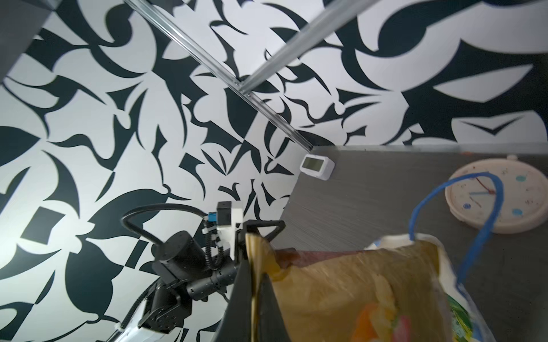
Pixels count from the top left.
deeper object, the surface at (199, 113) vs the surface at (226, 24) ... surface at (199, 113)
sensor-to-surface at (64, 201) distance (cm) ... 58
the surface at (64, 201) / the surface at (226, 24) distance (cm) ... 68
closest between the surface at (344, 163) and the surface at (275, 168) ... surface at (344, 163)
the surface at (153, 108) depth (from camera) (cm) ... 66
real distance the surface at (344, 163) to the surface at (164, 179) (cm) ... 65
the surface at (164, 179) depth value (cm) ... 69
